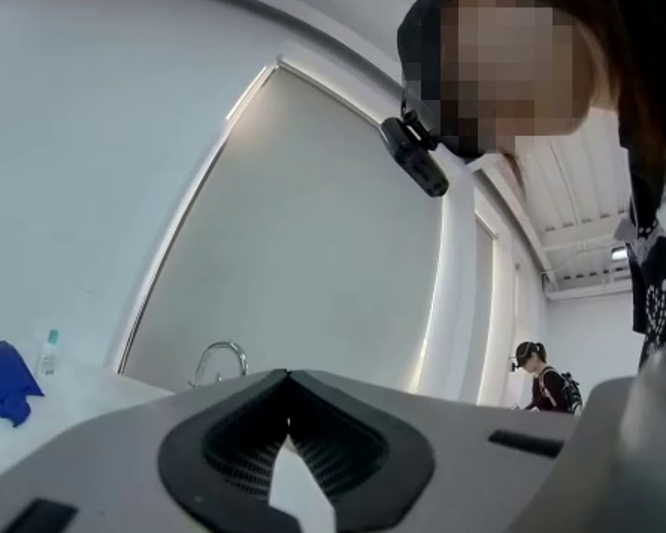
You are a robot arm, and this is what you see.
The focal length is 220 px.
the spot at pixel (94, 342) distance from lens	0.39 m
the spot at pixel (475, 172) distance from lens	1.90 m
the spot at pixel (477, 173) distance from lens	1.92 m
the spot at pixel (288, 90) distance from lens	1.12 m
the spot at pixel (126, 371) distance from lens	0.53 m
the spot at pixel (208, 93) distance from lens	0.67 m
